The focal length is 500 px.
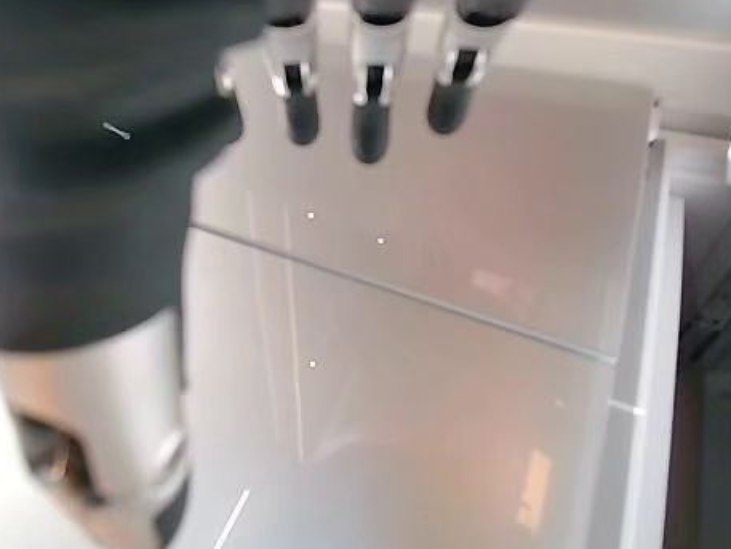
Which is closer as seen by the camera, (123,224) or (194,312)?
(123,224)

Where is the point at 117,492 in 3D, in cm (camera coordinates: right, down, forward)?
(-4.1, 3.6, 8.0)

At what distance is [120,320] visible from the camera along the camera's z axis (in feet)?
0.224

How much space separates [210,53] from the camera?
0.194 ft

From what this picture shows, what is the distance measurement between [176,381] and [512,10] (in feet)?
0.351

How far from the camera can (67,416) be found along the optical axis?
0.071m

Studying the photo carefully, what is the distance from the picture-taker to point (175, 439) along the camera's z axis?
85 millimetres

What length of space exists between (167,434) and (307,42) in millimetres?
117

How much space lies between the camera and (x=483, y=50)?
0.144 meters

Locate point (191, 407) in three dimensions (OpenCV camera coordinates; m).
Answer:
(-0.133, 0.101, 0.373)

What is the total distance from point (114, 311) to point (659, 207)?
612mm

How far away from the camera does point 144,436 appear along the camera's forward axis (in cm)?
7.9

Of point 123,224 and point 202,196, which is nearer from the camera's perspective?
point 123,224

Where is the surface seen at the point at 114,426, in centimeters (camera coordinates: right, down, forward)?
(-3.9, 2.4, 7.5)

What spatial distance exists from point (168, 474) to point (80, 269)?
0.043m

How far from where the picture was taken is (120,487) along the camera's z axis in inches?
3.15

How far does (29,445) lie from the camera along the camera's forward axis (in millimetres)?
73

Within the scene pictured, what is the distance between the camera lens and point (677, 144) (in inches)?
26.32

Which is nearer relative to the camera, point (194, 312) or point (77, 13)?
point (77, 13)
